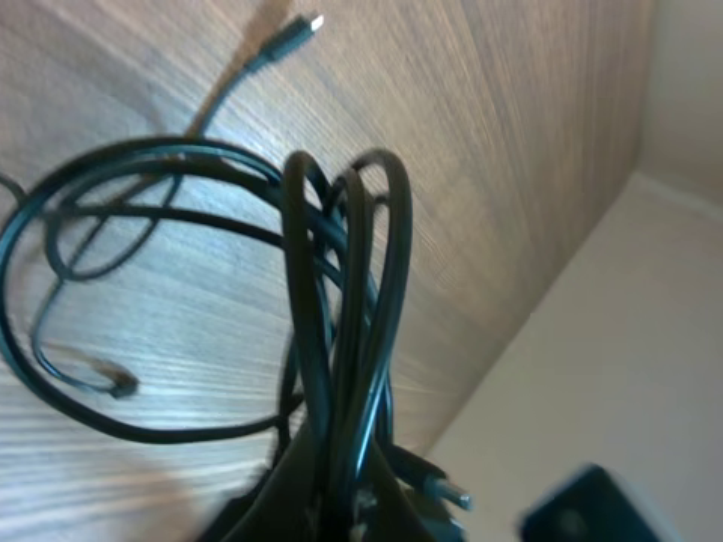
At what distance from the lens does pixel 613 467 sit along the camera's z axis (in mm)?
795

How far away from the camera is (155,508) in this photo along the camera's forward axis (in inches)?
14.18

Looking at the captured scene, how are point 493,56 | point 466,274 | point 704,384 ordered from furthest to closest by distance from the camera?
point 704,384
point 466,274
point 493,56

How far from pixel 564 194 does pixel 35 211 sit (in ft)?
2.070

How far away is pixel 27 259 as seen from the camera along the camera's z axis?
195 millimetres

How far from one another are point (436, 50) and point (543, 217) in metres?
0.391

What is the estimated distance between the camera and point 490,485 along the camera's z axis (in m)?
0.867

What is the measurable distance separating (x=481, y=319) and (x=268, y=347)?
0.413 m

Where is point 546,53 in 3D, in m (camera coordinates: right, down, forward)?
(0.157, -0.186, 0.422)

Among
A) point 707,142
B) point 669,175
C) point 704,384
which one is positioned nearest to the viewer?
point 707,142

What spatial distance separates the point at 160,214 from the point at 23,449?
0.474 ft

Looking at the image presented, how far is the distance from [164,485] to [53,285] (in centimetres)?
21.0

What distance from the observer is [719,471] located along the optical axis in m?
0.740

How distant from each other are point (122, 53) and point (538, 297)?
81.0 centimetres

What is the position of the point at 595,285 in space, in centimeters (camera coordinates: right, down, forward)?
(41.0, 2.5, 87.4)

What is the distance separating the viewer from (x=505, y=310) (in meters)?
0.755

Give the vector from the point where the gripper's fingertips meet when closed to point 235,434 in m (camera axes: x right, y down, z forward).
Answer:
(-0.093, 0.094, 0.282)

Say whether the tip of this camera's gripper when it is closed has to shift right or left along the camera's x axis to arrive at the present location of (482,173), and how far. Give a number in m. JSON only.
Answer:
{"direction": "right", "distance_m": 0.116}

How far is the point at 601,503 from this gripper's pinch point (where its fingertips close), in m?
0.128

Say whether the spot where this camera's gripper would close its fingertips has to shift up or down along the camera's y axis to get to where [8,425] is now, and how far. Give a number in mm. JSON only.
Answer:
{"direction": "down", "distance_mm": 42}

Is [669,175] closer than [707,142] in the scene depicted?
No

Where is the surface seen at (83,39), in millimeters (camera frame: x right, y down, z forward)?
(-100, -83, 169)

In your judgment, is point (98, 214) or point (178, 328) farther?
point (178, 328)

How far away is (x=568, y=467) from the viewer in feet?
2.694

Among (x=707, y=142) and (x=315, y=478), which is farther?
(x=707, y=142)

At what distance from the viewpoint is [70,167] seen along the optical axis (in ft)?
0.601

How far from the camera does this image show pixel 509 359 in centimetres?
90.4
